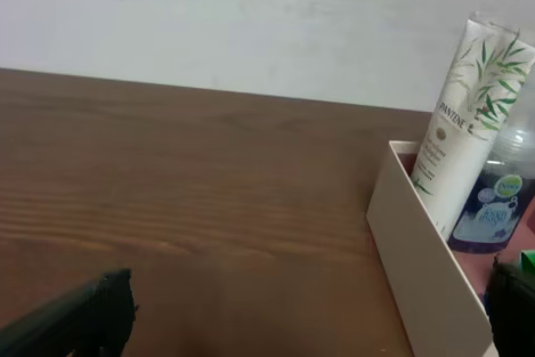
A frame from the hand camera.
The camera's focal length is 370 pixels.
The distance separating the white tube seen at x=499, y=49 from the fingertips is 22.4 cm.
